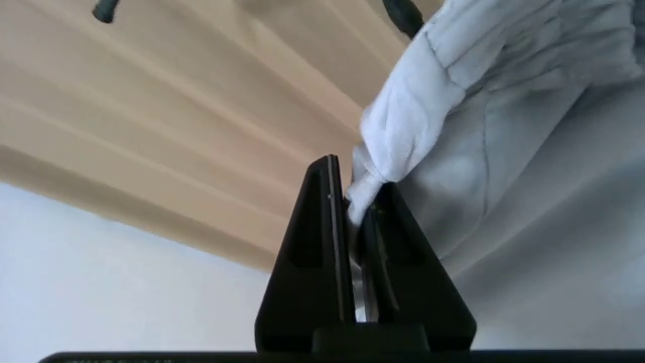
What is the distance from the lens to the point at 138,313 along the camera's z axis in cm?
117.3

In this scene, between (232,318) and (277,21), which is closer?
(277,21)

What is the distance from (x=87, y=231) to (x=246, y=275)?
0.69 metres

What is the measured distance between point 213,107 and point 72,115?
385mm

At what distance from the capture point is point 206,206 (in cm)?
123.8

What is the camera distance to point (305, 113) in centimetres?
87.9

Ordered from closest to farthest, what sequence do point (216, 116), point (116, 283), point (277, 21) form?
point (277, 21)
point (216, 116)
point (116, 283)

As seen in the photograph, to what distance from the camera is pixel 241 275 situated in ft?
5.08

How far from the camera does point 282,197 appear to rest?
1181 mm

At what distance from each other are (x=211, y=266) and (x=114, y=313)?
15.80 inches

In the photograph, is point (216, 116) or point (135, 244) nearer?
point (216, 116)

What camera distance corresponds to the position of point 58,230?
1072mm

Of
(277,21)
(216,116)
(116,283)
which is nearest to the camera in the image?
(277,21)

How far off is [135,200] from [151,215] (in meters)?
0.09

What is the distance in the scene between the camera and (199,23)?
2.241ft

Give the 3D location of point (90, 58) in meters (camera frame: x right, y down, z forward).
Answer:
(-0.515, -0.275, 0.736)

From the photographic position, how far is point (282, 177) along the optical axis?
108.3cm

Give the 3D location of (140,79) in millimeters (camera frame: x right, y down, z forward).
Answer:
(-424, -242, 779)

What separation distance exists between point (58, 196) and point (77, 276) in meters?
0.27

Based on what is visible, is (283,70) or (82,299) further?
(82,299)

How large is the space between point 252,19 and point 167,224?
3.094ft

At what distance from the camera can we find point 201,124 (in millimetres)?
894

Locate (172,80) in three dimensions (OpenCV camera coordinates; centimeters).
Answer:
(-34.6, -23.9, 77.5)
